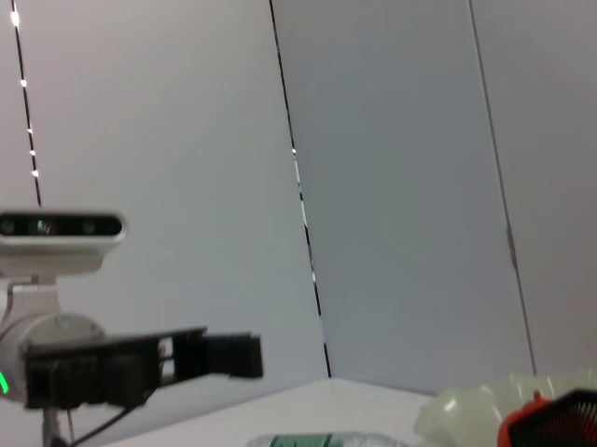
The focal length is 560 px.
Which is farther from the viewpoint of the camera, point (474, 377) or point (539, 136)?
point (474, 377)

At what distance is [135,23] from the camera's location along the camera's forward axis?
34.62 inches

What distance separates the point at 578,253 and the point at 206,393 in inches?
22.30

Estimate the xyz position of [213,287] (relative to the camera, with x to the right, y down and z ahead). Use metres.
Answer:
(-0.144, 0.099, 0.888)

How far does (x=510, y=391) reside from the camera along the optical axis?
55.9 cm

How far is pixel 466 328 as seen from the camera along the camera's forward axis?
0.701m

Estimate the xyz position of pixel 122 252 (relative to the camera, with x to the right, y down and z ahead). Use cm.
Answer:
(-26.7, 4.2, 83.2)

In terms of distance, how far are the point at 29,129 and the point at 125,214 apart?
0.564 feet

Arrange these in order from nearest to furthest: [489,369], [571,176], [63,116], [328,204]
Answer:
[571,176] < [489,369] < [63,116] < [328,204]

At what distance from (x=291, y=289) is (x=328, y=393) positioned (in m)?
0.182

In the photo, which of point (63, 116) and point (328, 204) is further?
point (328, 204)

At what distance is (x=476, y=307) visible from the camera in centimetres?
68.5

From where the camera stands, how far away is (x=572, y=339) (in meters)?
0.584

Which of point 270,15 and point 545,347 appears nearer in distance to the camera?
point 545,347

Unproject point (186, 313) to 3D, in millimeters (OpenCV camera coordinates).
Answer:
(-181, 136, 865)

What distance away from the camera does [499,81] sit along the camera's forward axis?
2.043 feet

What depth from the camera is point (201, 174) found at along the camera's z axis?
35.41 inches

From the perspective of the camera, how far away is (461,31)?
2.163 ft

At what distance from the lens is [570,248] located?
575 millimetres

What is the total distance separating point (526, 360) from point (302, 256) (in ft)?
1.407

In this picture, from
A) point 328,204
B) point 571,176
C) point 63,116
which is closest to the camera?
point 571,176

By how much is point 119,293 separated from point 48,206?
0.158 m

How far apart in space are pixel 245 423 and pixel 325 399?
0.423 ft
